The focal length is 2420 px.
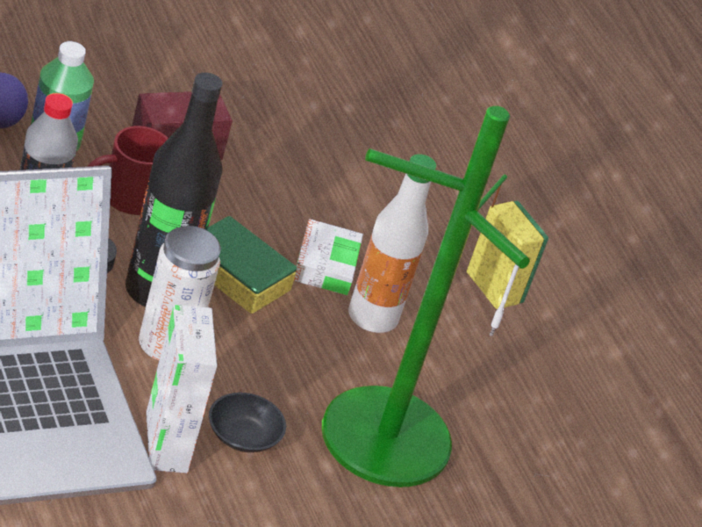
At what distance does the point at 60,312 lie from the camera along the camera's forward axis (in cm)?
262.1

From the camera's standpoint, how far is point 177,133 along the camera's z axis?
2.602 meters

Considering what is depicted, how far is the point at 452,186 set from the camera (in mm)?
2411

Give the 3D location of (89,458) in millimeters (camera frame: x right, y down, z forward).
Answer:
(-273, 202, 2516)

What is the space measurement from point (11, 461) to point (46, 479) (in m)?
0.041

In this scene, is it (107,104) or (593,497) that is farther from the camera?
(107,104)

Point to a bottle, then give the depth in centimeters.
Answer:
(392, 256), 270.8 centimeters

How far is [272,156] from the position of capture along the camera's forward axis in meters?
2.981

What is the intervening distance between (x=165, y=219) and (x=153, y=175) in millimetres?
50

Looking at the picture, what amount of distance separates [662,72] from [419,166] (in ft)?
3.276

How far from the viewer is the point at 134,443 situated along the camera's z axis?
2547 mm

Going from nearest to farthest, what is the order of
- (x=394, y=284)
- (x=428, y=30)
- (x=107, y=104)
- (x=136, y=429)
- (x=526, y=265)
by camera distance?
(x=526, y=265) → (x=136, y=429) → (x=394, y=284) → (x=107, y=104) → (x=428, y=30)

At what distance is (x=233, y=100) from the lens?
3047 millimetres

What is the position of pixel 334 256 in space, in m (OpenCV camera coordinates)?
(-0.019, -0.009, 2.824)

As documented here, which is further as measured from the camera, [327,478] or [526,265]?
[327,478]

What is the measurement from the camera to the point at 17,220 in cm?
256.6

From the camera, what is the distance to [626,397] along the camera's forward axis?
9.190 feet

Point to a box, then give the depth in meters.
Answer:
(181, 388), 2.463 meters

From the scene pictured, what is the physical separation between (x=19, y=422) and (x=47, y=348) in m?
0.121
